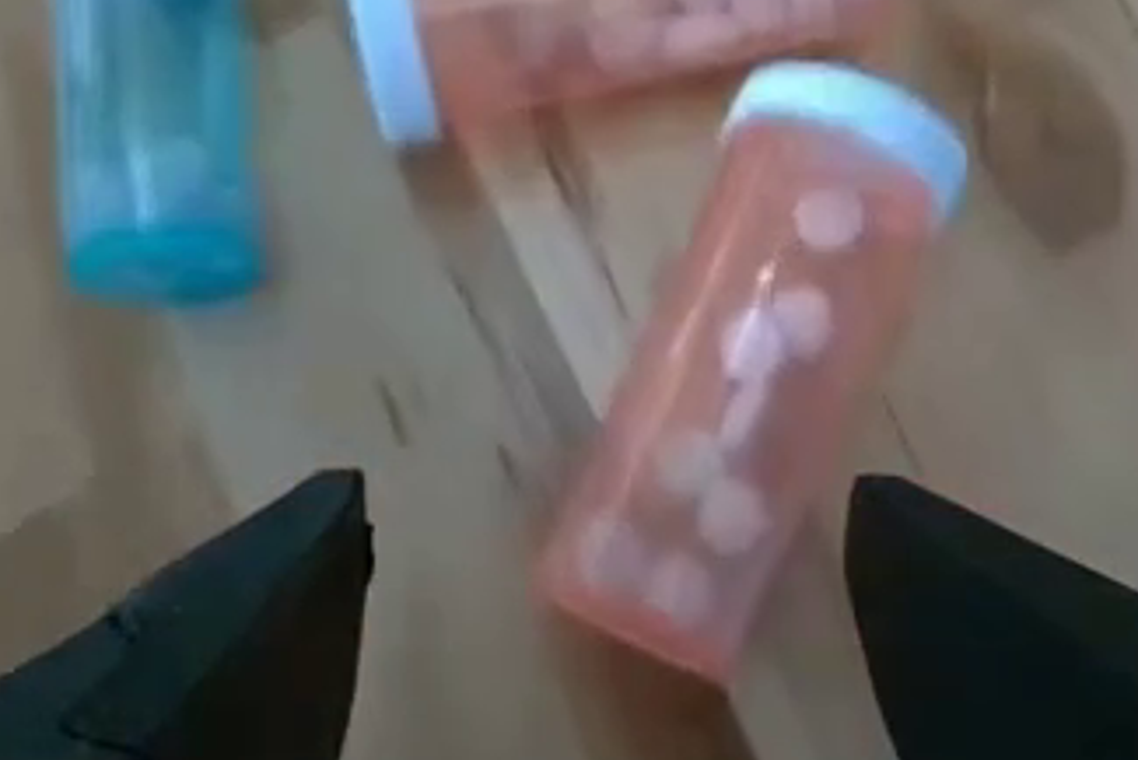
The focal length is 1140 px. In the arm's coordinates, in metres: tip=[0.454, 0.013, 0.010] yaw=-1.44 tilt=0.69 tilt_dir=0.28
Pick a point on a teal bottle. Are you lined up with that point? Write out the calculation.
Teal bottle: pixel (155, 43)
Going straight down, the gripper lands at: (637, 553)
Offset right in the image ≈ -0.057 m
Offset up in the image ≈ 0.062 m
Image right, in the arm's axes = (cos(yaw), sin(yaw)) = (cos(-1.44), sin(-1.44)) = (0.130, -0.991)
Image up, in the arm's axes = (-sin(yaw), cos(yaw)) = (0.991, 0.130)
Move = offset right · image right + offset up · image up = -0.057 · (0.130, -0.991) + 0.062 · (0.991, 0.130) = (0.054, 0.065) m
Goal = tip + move = (0.454, 0.013) + (0.054, 0.065) = (0.508, 0.078) m
Length of the move = √(0.054² + 0.065²) = 0.085 m
Lined up (within 0.02 m)? 0.085 ≥ 0.02, so no
